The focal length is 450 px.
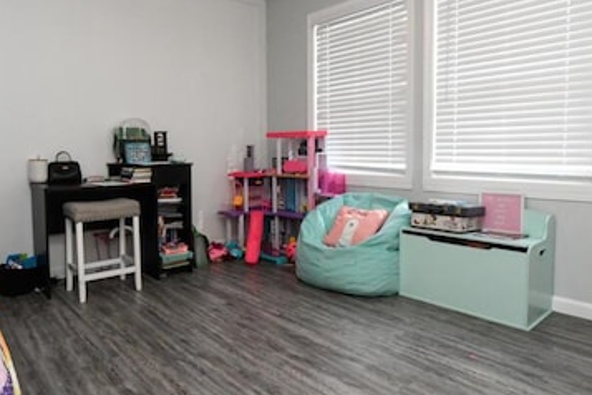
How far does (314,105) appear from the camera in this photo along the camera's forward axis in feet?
13.3

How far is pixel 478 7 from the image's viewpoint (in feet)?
9.82

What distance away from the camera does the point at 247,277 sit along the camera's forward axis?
3.44 metres

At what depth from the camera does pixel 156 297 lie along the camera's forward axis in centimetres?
291

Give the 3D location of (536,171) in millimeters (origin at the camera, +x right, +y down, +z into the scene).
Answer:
(1433, -163, 2879)

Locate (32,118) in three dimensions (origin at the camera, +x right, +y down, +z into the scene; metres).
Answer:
(-1.90, -0.56, 2.99)

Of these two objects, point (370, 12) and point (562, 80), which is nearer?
point (562, 80)

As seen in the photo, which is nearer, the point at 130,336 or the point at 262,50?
the point at 130,336

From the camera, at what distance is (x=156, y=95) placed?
3.65 m

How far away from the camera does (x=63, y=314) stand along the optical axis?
2.57 m

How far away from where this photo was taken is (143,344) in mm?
2233

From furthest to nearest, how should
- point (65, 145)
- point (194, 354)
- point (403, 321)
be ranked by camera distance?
point (65, 145), point (403, 321), point (194, 354)

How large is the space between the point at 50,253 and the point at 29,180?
56 centimetres

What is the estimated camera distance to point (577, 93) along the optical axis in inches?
105

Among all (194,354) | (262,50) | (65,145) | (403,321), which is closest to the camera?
(194,354)

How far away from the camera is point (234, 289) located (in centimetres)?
314

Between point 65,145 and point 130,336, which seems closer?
point 130,336

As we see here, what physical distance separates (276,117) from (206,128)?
740 mm

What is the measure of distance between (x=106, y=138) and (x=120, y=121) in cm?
18

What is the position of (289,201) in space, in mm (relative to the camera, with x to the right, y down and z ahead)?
(-84, 31, 3950)

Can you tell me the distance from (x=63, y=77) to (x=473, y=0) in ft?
9.52

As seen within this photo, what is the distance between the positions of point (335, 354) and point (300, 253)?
1157 millimetres

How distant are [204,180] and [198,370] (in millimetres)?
2301
